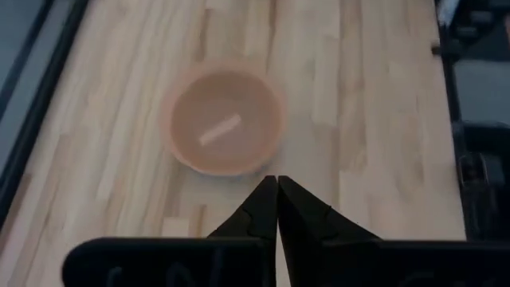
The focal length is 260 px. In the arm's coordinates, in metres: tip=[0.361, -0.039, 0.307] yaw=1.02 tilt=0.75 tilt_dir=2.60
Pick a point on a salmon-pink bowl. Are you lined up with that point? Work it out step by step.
Salmon-pink bowl: at (225, 118)
Where the gripper would land if lowered vertically: (265, 236)
Offset right in the image ≈ -0.065 m
Offset up in the image ≈ 0.186 m
Image right, in the arm's axes = (cos(yaw), sin(yaw)) = (cos(1.02), sin(1.02)) = (0.523, 0.852)
Image up, in the arm's axes = (-sin(yaw), cos(yaw)) = (-0.852, 0.523)
Move = offset right × image right + offset up × image up = -0.065 × (0.523, 0.852) + 0.186 × (-0.852, 0.523) = (-0.192, 0.042) m
New position = tip + move = (0.361, -0.039) + (-0.192, 0.042) = (0.169, 0.003) m
Distance to move = √((-0.192)² + 0.042²) = 0.197 m
Lined up (within 0.02 m)? 0.197 ≥ 0.02, so no
